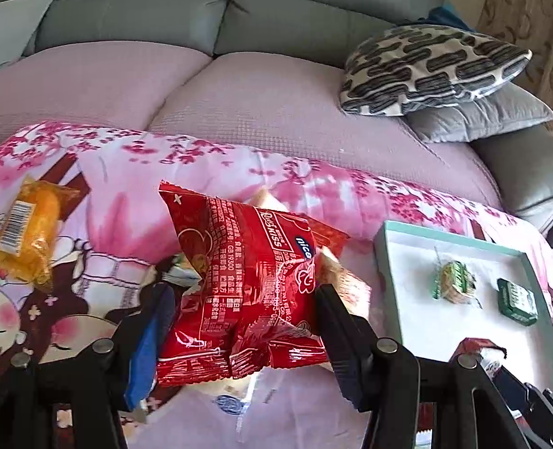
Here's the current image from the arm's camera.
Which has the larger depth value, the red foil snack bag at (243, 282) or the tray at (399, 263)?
the tray

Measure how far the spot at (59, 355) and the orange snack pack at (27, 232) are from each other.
about 0.109 metres

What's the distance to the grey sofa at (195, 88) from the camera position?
about 0.529 metres

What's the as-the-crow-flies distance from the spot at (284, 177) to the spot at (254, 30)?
about 0.678 metres

